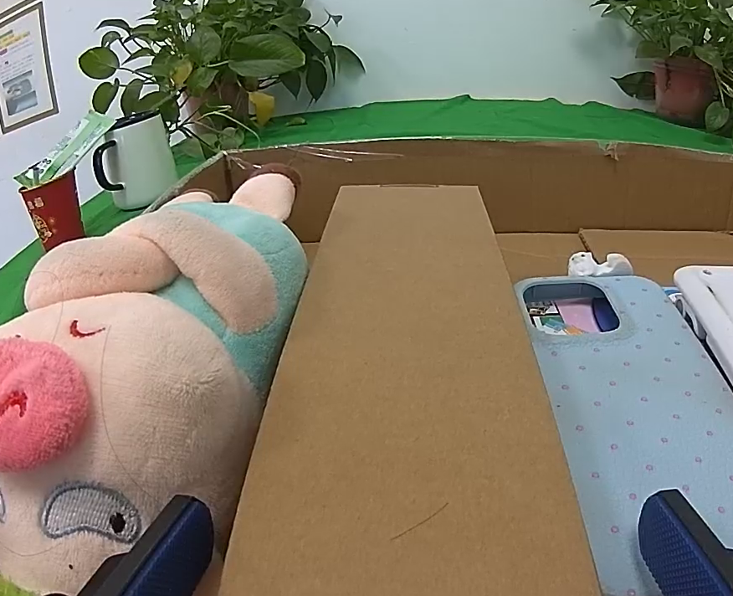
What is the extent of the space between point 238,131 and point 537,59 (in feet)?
2.09

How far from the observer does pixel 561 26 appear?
0.94 metres

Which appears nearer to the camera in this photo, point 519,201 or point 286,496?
point 286,496

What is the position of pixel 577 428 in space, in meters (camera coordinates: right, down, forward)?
(0.063, 0.039, 0.142)

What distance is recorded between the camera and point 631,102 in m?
0.99

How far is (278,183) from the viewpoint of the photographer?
0.22 m

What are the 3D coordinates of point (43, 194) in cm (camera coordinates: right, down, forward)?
(-34.9, -11.8, 47.1)

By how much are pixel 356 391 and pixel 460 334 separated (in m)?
0.04

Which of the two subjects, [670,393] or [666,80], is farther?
[666,80]

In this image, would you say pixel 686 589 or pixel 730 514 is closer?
pixel 686 589

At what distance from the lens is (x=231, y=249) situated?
0.16 m

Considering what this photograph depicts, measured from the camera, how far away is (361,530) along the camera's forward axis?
0.331 feet

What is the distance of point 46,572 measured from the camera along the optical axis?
9.3 cm

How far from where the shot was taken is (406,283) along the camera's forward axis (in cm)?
18.9

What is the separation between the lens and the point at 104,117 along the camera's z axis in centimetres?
53.8

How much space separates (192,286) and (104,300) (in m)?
0.03

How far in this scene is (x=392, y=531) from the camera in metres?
0.10

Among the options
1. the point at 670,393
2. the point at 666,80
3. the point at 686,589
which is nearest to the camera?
the point at 686,589

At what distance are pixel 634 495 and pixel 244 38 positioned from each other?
0.83 m

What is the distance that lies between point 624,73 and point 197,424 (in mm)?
1172

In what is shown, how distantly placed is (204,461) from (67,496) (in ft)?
0.12

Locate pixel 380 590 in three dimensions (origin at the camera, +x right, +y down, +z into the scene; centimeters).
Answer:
(0.2, 5.6, 8.8)

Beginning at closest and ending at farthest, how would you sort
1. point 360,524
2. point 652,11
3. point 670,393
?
point 360,524 < point 670,393 < point 652,11
